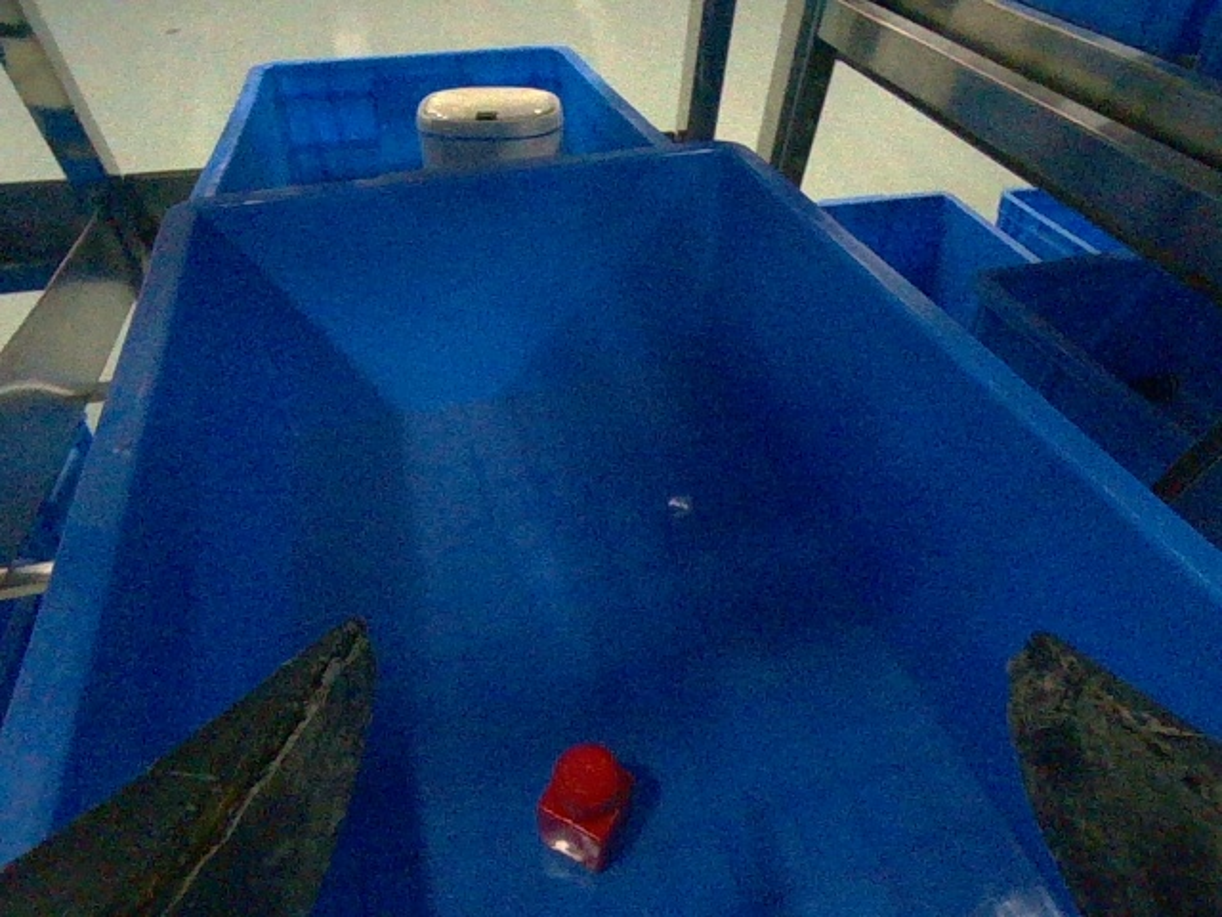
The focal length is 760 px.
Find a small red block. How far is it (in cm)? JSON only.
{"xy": [587, 809], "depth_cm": 30.0}
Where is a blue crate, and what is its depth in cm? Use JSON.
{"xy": [575, 440], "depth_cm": 53.9}
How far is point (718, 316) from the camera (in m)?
0.557
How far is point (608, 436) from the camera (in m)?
0.542
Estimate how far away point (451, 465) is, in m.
0.518
